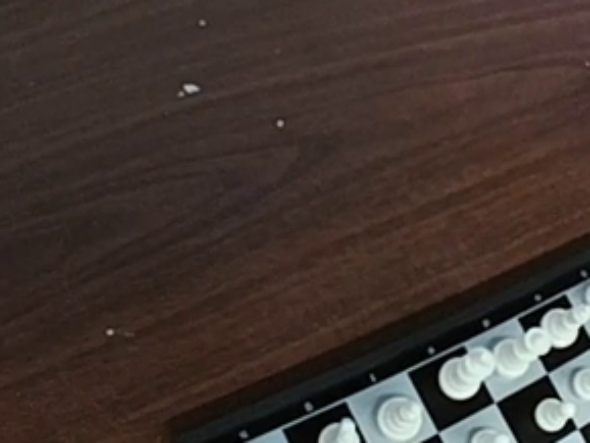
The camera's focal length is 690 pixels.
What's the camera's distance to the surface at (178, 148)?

0.365 m

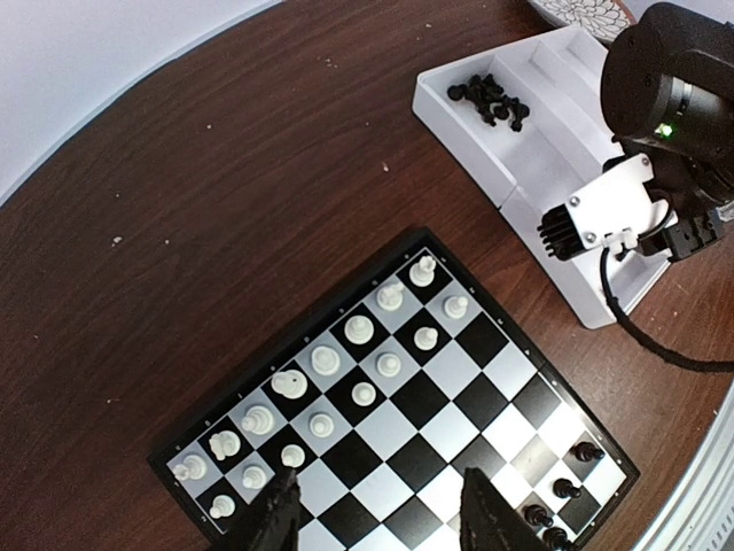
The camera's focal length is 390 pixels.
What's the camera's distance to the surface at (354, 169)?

0.324 m

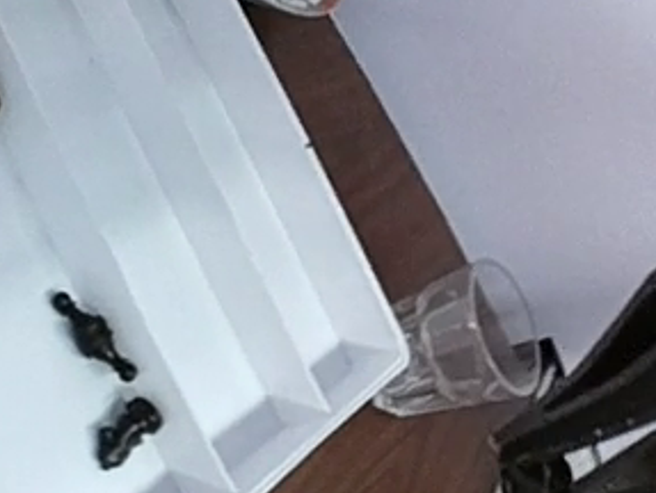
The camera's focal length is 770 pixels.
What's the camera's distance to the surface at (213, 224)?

0.375 m

